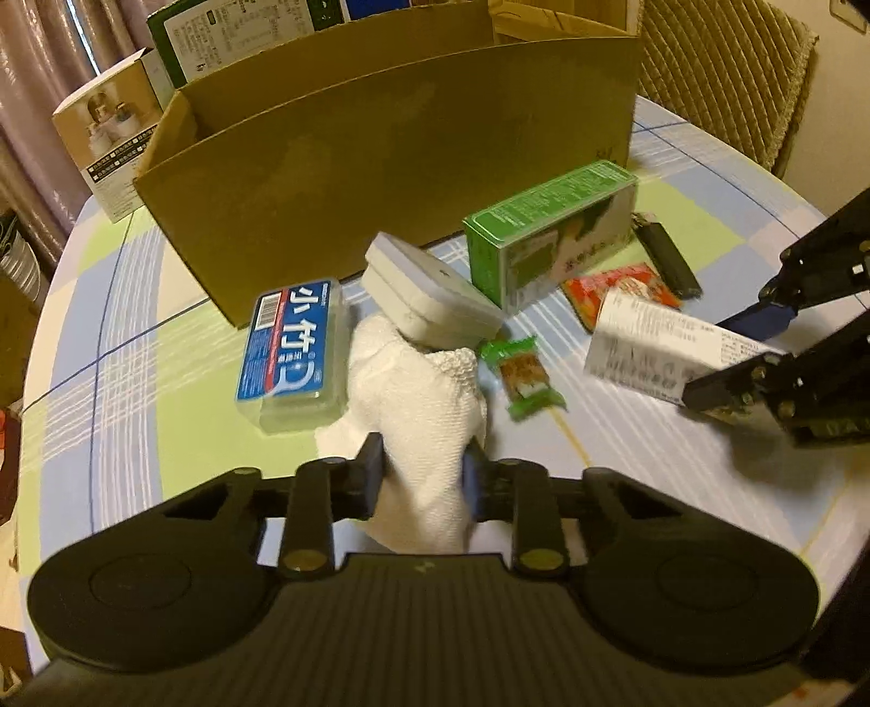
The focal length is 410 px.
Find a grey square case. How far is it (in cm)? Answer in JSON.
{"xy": [430, 289], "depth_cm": 17.6}
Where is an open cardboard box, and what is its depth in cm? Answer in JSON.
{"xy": [392, 158], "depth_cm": 21.1}
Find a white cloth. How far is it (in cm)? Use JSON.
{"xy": [419, 403], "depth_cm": 14.3}
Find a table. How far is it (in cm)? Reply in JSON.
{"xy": [653, 468], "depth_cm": 16.6}
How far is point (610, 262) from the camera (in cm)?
24.6
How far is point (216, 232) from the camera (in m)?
0.20
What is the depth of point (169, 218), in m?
0.18
